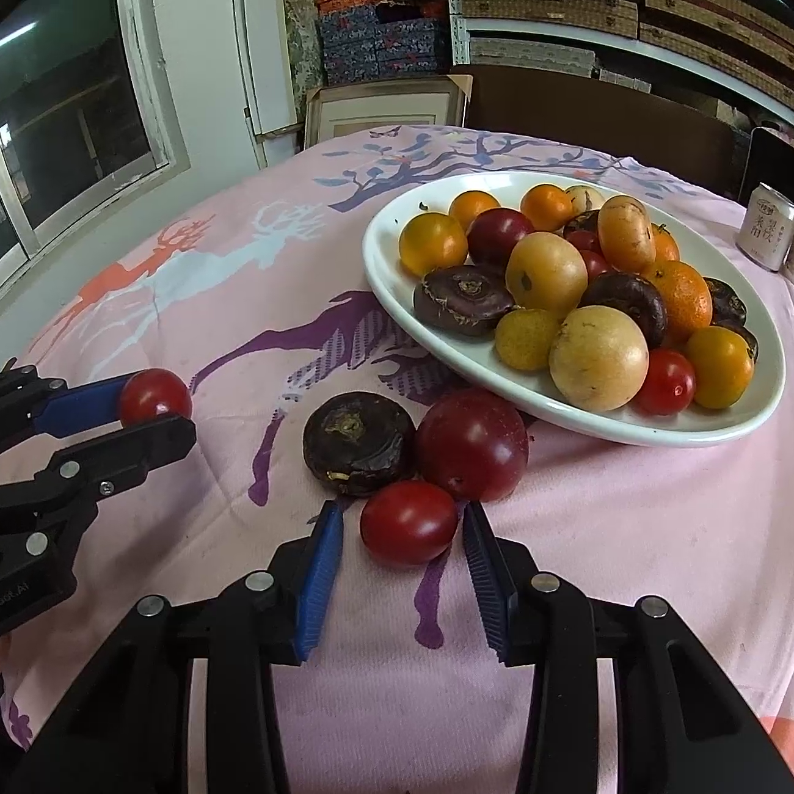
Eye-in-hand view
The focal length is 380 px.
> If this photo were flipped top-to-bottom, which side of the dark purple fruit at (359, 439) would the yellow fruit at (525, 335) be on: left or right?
Right.
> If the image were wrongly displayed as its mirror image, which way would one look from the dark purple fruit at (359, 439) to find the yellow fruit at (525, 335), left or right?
Left.
